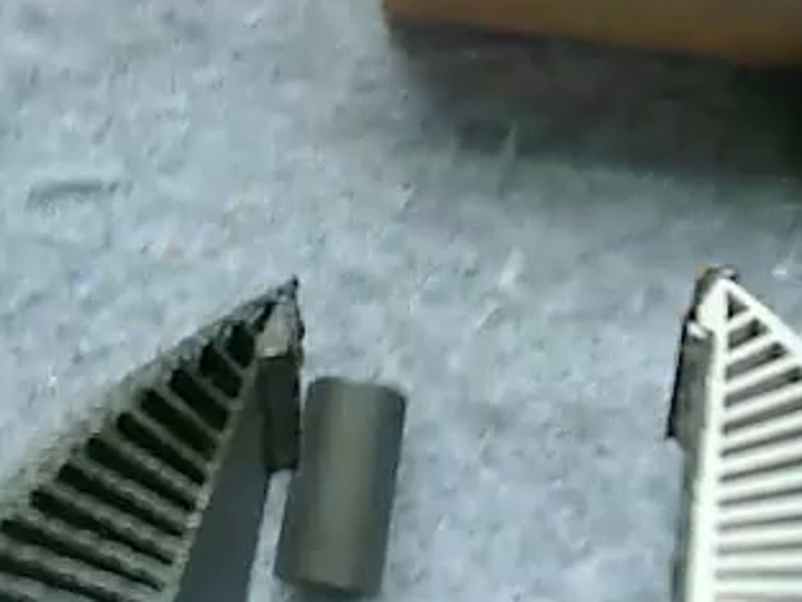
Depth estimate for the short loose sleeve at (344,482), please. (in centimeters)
Looks like 18.8 cm.
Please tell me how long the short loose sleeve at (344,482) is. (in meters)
My estimate is 0.033 m.
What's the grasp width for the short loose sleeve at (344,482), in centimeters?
Probably around 1.7 cm.
